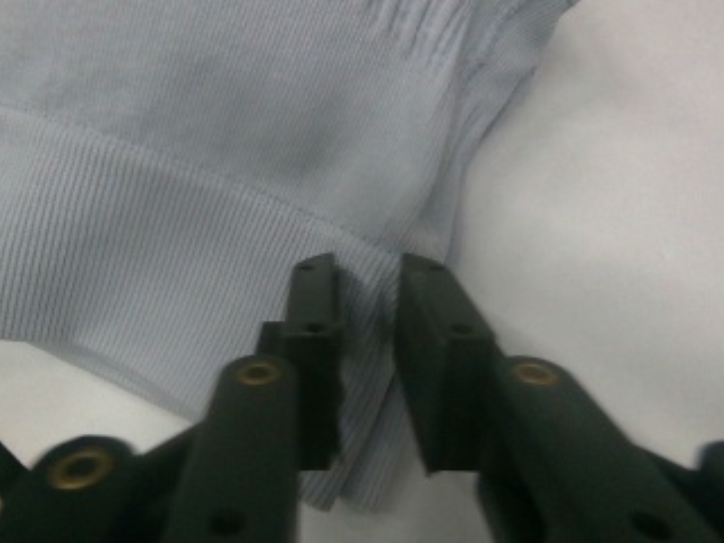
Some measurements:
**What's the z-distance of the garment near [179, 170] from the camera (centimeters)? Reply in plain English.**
Measured from the camera, the garment near [179, 170] is 9.1 centimeters away.

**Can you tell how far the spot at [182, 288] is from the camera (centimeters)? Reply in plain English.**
The spot at [182, 288] has a depth from the camera of 9.6 centimeters.

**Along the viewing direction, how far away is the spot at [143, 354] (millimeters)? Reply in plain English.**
The range from the camera to the spot at [143, 354] is 99 millimeters.

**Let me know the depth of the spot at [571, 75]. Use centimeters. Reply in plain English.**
The estimated depth of the spot at [571, 75] from the camera is 16.1 centimeters.

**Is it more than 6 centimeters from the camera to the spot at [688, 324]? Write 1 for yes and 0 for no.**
1

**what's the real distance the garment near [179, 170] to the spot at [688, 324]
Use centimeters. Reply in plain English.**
Straight-line distance, the garment near [179, 170] to the spot at [688, 324]: 12.7 centimeters.

